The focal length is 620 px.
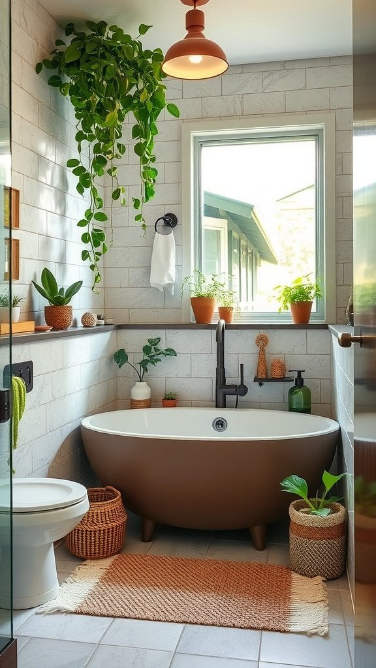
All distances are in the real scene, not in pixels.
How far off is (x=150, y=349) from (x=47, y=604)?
1899 millimetres

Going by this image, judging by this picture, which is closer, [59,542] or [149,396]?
[59,542]

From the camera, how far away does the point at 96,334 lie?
3902 millimetres

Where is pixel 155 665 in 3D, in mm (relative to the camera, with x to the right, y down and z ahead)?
(-117, 1178, 2193)

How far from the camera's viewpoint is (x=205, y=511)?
3.14 m

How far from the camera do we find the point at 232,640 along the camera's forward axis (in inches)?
92.4

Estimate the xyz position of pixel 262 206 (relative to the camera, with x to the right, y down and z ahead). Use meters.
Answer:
(0.52, -0.89, 4.30)

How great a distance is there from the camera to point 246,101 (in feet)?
13.6

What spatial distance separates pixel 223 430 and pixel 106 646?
179 centimetres

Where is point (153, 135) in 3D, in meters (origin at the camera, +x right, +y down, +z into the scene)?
(-0.21, -1.21, 3.77)

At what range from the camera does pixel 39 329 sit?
3.13 m

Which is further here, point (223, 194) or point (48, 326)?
point (223, 194)

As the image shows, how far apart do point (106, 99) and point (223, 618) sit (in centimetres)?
274

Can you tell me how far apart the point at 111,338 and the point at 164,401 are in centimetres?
56

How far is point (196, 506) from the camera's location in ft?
10.3

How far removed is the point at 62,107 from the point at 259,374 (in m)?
2.03

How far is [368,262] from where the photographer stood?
121cm

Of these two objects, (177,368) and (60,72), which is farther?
(177,368)

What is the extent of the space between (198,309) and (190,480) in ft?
4.58

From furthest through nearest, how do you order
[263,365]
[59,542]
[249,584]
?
1. [263,365]
2. [59,542]
3. [249,584]

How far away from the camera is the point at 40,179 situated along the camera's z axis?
10.9 feet

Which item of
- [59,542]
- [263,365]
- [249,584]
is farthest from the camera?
[263,365]

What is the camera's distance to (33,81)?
327cm
